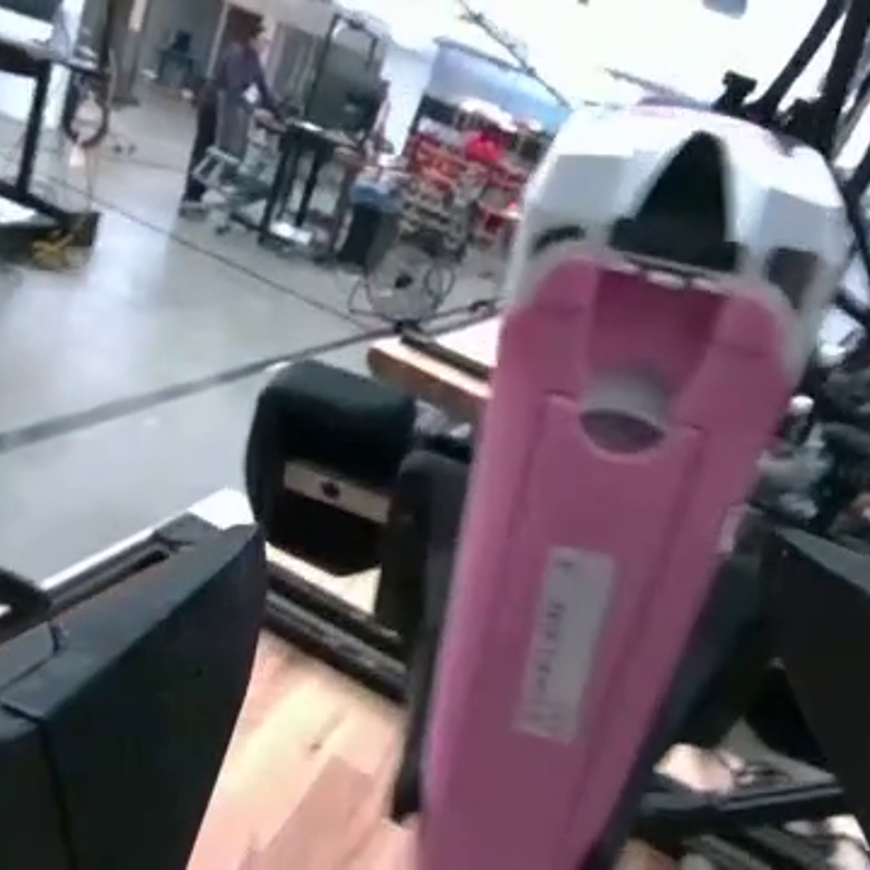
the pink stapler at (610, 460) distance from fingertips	0.021 m.
